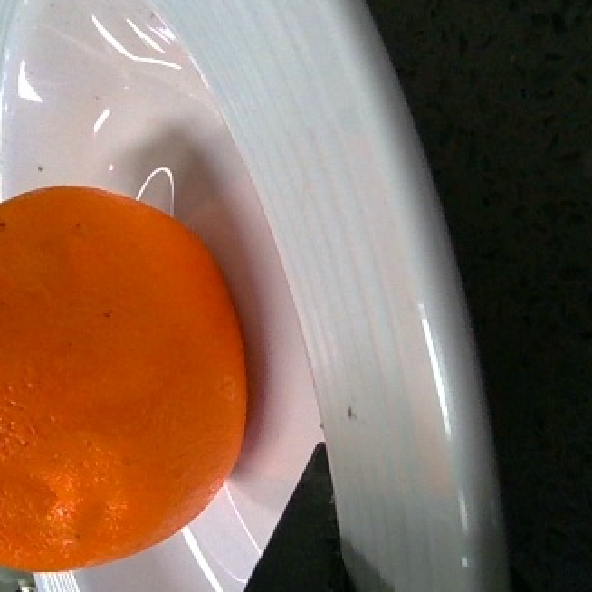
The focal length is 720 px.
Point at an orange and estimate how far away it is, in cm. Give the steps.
Pixel: (78, 341)
Edge pixels: (55, 189), (109, 560)
Size in the image = sqrt((109 - 55)^2 + (560 - 189)^2) = 375 px
Physical size: about 6.9 cm
Distance = focal length * physical size / size in the image = 720 * 6.9 / 375 = 13.2 cm
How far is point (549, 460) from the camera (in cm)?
10.9
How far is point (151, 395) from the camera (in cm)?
12.4
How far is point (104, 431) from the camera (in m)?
0.120
